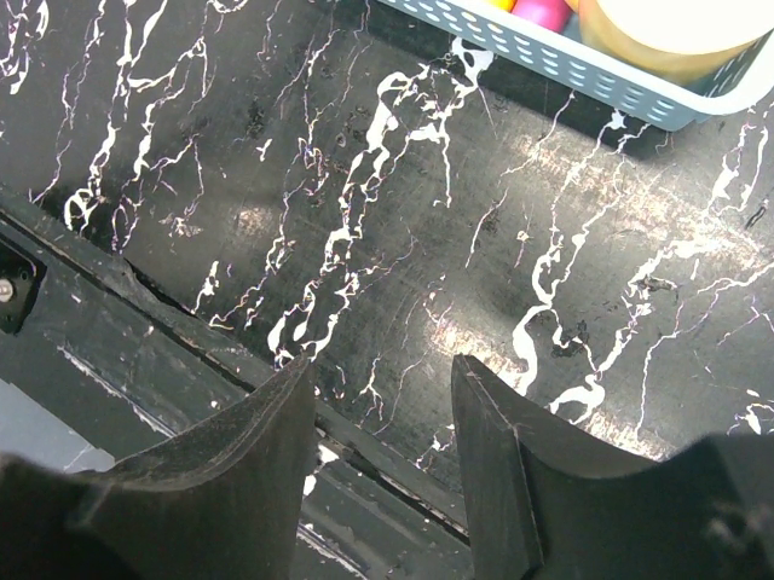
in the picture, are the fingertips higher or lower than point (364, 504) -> higher
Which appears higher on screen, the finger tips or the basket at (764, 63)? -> the basket at (764, 63)
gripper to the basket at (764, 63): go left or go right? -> right
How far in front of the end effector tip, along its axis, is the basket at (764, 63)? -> 112 millimetres
